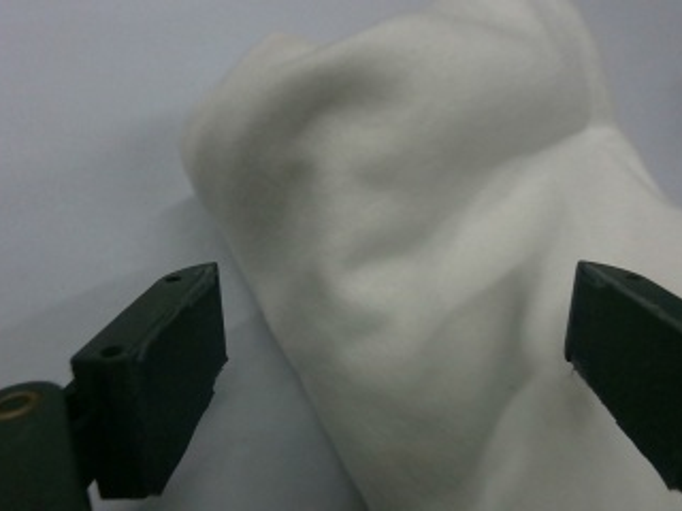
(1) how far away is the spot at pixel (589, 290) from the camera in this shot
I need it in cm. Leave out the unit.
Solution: 8.7
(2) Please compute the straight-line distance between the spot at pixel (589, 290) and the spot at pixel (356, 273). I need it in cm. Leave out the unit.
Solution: 4.7
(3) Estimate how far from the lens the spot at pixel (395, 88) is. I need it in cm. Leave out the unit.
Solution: 7.2
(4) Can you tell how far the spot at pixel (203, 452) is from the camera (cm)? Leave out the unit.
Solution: 10.8
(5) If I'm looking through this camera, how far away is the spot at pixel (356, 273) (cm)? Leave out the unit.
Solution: 7.5
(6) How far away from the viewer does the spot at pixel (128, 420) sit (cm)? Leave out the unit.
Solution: 6.3
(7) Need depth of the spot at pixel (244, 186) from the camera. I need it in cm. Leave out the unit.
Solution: 7.8
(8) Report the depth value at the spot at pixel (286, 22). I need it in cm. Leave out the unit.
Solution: 18.2
